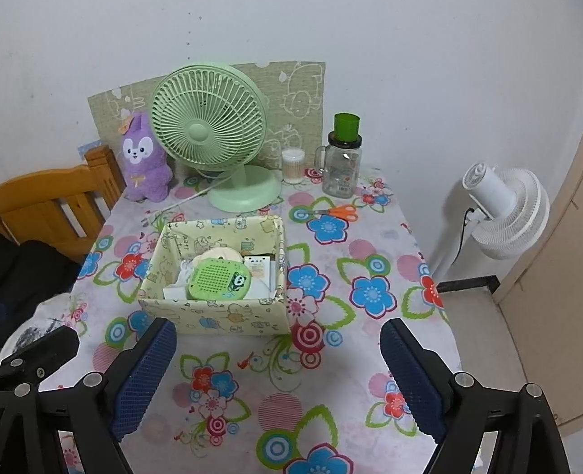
Query: Find the depth of the spot at pixel (488,152). Tell me briefly.
Result: Roughly 71.5cm from the viewpoint.
Query: Give me the difference in range between the spot at pixel (197,243) and the spot at pixel (376,404), the first being farther. Tell me briefly.
Result: 13.4cm.
Query: Compute the depth of the spot at pixel (295,109) in camera coordinates. Tell me briefly.
Result: About 62.8cm from the camera.
